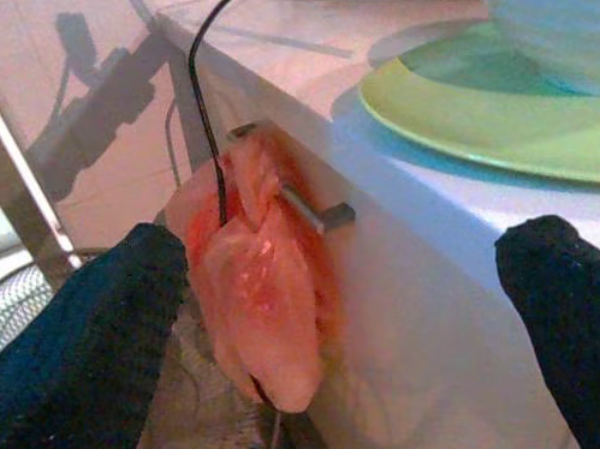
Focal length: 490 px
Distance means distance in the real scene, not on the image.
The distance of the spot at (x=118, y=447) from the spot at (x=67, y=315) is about 21 millimetres.
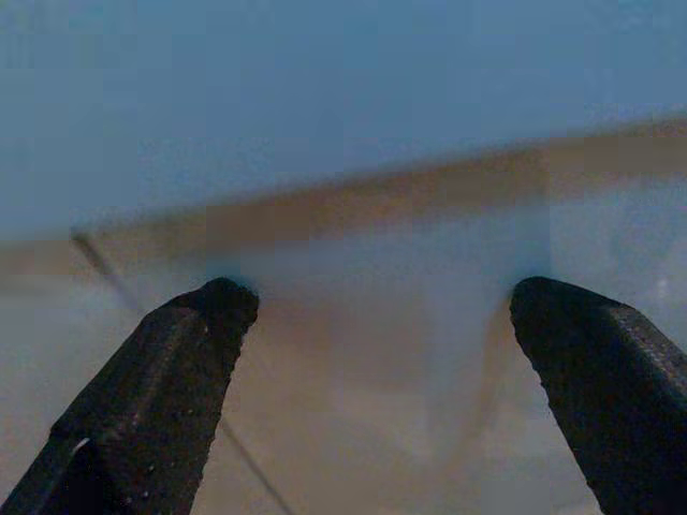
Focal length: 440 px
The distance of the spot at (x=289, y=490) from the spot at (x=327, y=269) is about 121 millimetres.
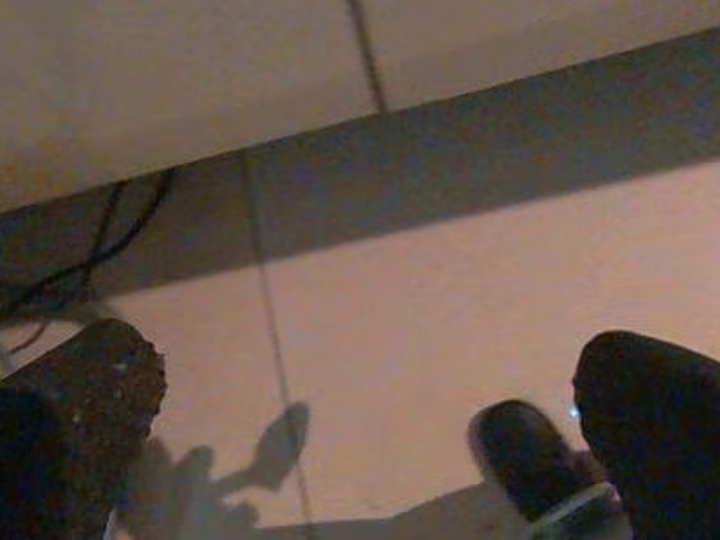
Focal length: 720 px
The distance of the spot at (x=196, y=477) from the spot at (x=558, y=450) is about 331 millimetres.
